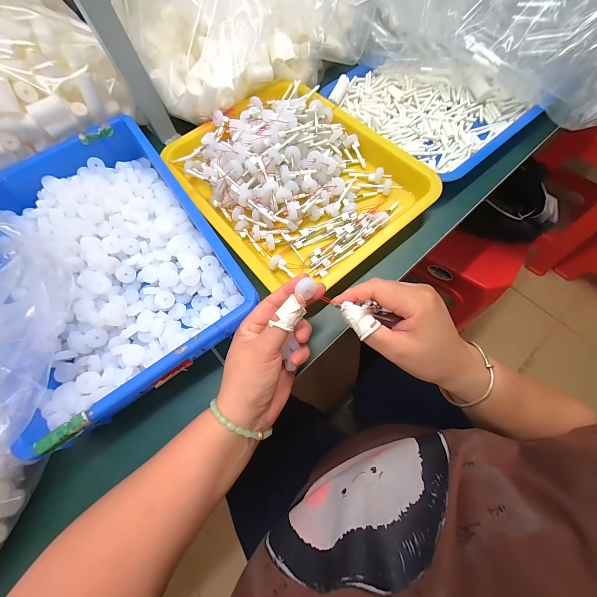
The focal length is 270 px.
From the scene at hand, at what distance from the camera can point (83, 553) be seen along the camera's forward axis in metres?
0.190

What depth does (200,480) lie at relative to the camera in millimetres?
208

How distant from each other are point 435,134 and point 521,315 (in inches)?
39.23

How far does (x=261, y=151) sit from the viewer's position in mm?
346

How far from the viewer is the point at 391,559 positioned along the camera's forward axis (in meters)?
0.194

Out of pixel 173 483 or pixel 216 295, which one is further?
pixel 216 295

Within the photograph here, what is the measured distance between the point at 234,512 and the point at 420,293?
0.484m

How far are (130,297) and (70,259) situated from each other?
0.285 ft

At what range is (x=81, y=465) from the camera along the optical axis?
28.0 centimetres

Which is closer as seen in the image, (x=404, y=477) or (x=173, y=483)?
(x=173, y=483)

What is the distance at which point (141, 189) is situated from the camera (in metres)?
0.349

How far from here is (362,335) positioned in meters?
0.230

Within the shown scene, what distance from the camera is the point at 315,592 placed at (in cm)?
19.7

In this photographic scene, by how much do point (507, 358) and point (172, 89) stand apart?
1.421 metres

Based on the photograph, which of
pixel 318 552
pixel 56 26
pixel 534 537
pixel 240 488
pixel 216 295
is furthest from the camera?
pixel 240 488

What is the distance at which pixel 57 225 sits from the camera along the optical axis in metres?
0.339

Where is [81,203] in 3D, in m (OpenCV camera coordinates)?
(-0.278, -0.122, 0.339)

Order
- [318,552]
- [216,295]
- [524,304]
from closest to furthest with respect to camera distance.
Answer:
[318,552] < [216,295] < [524,304]

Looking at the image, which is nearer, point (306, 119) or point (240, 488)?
point (306, 119)

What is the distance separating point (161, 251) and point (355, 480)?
329 millimetres

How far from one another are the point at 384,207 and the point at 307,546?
0.385 metres

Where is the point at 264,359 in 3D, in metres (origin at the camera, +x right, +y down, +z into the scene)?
(-0.029, 0.053, 0.227)

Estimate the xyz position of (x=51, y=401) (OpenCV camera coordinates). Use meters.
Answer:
(-0.241, 0.101, 0.258)
